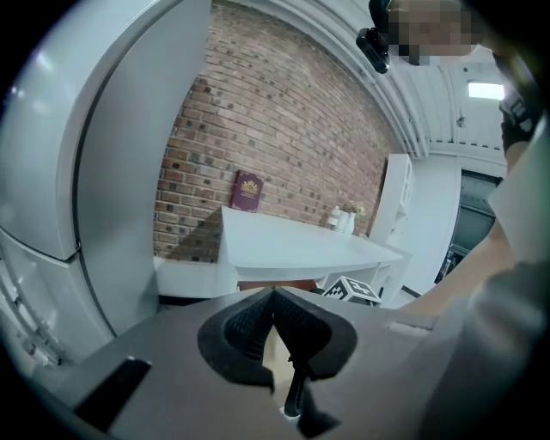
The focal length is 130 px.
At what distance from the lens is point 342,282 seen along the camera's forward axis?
208 millimetres

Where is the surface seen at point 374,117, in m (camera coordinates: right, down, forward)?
(1.242, -1.283, 1.111)

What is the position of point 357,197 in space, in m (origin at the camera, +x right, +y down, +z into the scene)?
(0.918, -0.256, 1.266)

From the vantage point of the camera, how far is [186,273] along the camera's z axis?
70.5 cm

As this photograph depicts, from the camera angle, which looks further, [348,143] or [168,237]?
[348,143]

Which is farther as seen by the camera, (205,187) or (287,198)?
(287,198)

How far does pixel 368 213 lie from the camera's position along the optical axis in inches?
57.35

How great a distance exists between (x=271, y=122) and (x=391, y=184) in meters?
1.632

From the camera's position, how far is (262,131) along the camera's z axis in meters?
0.703

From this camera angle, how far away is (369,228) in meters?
1.531

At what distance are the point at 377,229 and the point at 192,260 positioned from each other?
196.2 centimetres

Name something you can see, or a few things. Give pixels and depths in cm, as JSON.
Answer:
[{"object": "brick wall", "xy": [257, 113], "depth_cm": 65.7}]

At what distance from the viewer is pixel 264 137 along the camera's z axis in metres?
0.720

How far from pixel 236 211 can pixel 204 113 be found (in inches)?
23.10

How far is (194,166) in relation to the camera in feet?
1.994

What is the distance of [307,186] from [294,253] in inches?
29.00

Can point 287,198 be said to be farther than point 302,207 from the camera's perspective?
No

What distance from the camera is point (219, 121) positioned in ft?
1.937
